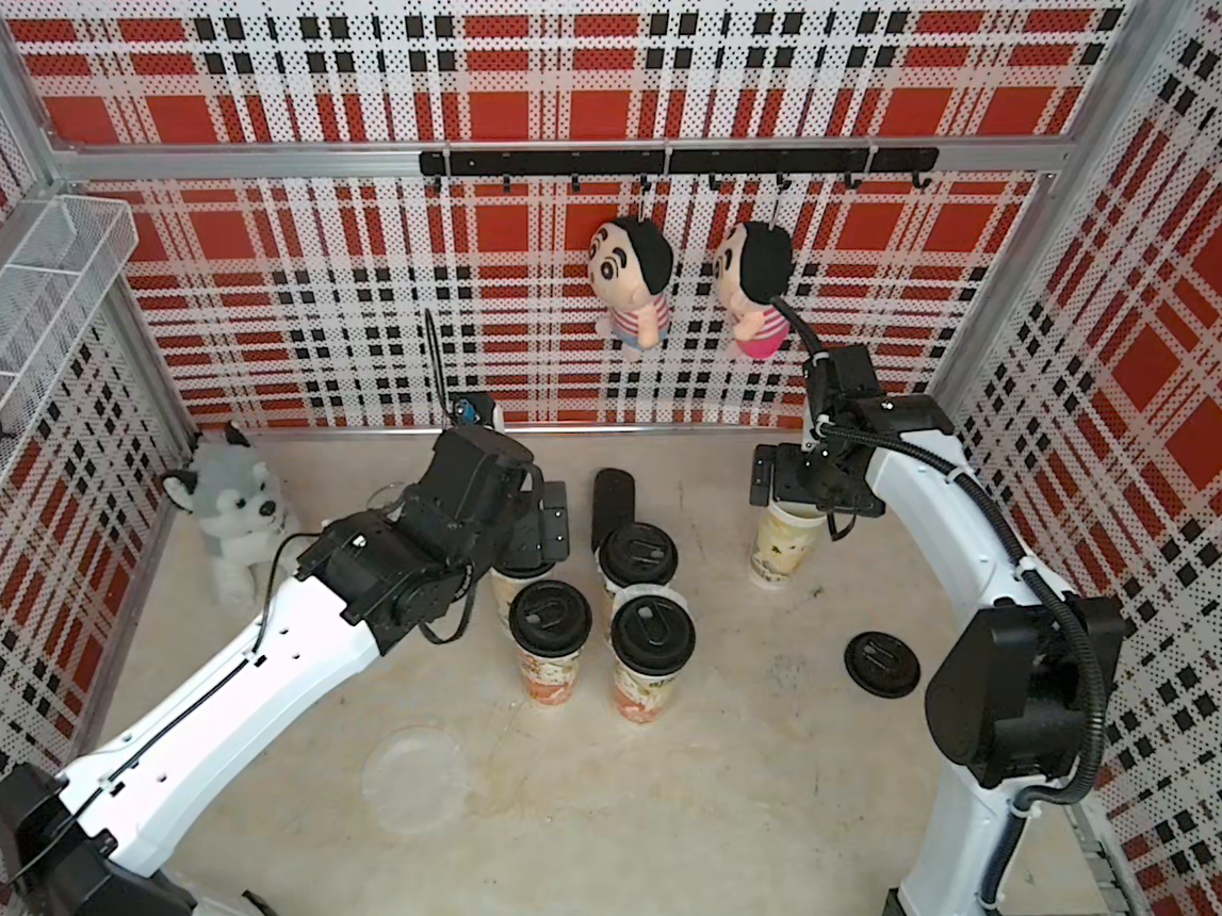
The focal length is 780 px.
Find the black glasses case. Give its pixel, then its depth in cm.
(615, 492), 113.7 cm
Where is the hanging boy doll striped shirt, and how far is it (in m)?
(631, 265), 0.929 m
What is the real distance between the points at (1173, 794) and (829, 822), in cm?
34.7
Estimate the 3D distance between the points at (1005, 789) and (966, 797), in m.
0.026
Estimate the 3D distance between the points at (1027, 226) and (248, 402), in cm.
111.9
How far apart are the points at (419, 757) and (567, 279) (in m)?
0.657
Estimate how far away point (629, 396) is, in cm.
127.1
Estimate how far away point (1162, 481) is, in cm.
81.7
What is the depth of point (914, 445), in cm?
62.6
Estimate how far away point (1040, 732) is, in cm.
52.5
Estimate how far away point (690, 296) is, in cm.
110.9
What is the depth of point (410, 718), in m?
0.940
